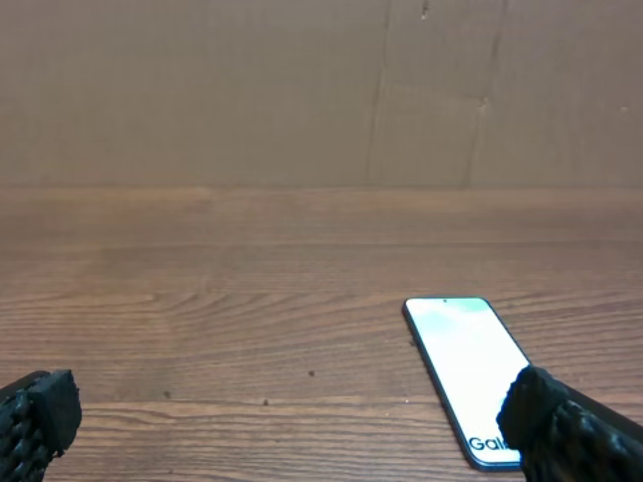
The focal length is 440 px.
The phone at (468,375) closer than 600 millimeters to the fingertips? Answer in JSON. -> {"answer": true}
